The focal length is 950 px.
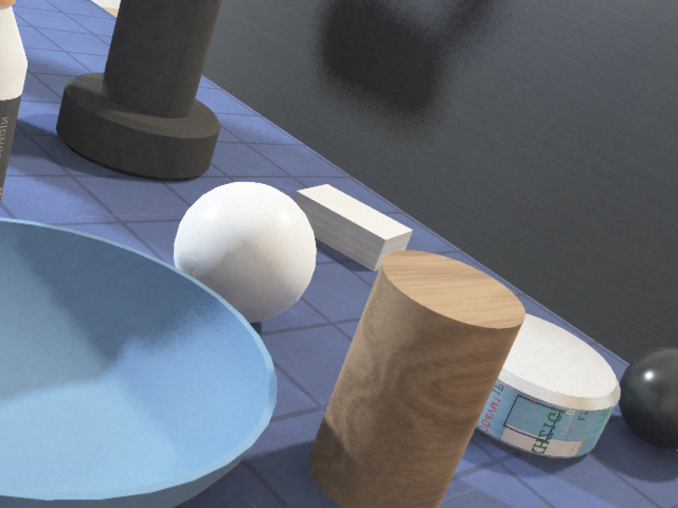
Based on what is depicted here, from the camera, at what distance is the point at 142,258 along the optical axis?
0.391 meters

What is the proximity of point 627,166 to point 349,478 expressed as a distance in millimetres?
622

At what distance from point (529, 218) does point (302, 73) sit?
0.378 m

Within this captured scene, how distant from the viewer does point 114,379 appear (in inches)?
14.65

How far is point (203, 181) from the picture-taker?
0.611 m

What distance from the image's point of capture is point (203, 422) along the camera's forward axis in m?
0.347

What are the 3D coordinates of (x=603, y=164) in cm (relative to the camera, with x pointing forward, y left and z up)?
(90.7, -25.3, 8.6)

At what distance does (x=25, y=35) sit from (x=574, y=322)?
1.868 feet

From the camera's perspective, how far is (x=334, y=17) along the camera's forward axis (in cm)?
114.8

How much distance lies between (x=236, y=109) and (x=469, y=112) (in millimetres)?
326

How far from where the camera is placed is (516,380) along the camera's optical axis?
42.1 centimetres

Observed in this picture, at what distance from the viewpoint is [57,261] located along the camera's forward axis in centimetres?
39.0

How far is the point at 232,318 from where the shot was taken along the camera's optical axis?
371mm

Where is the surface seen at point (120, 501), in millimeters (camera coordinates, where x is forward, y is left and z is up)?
(260, 60, -67)

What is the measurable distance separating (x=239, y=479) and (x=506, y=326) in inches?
4.46

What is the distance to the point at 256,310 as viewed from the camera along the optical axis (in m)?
0.431

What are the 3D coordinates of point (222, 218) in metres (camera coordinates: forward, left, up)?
(0.422, 0.051, 0.016)
